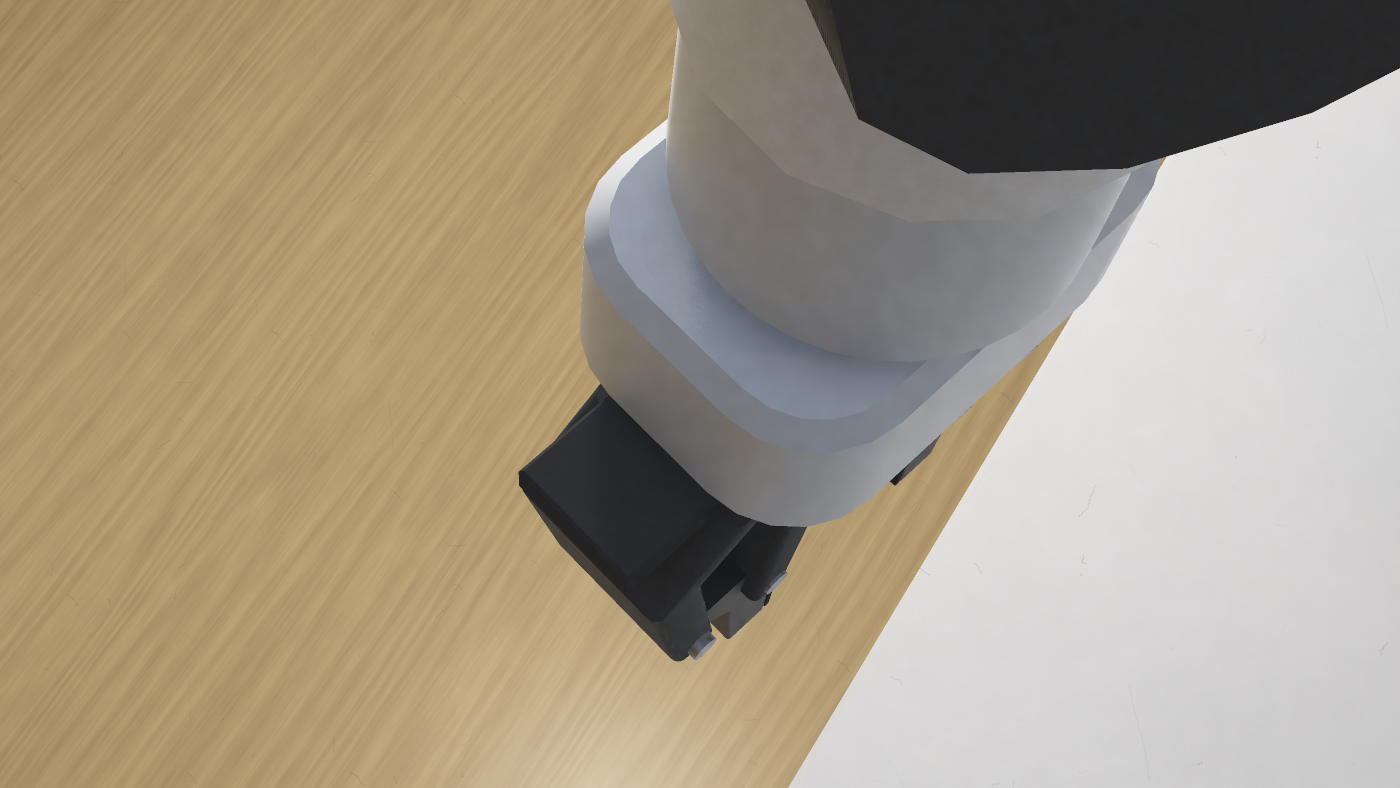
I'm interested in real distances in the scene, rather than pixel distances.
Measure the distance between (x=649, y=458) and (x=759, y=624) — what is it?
1.03 m

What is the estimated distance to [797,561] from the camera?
51.50 inches

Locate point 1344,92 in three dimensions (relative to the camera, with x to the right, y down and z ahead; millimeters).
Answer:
(52, -24, 172)

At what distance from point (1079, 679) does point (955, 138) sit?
1.594 ft

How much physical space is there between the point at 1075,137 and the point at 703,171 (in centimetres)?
7.4

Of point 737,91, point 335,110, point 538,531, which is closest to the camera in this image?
point 737,91

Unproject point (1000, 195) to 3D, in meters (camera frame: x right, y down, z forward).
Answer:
(0.029, -0.019, 0.203)

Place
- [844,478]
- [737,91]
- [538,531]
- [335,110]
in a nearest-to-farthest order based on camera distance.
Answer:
[737,91], [844,478], [538,531], [335,110]

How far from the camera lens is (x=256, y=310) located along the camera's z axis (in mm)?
1371

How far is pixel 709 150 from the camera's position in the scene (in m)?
0.23

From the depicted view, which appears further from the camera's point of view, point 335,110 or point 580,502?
point 335,110

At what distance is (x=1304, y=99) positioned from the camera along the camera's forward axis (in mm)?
171

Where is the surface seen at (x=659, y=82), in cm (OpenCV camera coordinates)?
(-2.8, -21.2, 144.9)

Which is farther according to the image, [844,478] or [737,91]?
[844,478]

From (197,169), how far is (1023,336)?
121.4 centimetres

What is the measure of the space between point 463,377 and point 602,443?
1090 millimetres

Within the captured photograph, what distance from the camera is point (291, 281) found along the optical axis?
1.38m

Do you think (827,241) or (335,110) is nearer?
(827,241)

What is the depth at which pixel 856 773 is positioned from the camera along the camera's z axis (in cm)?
60.9

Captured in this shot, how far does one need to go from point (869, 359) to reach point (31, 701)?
1115 millimetres

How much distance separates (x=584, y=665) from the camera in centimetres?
127.8

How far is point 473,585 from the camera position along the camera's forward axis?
4.255 ft

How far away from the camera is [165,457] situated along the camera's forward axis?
4.354 ft
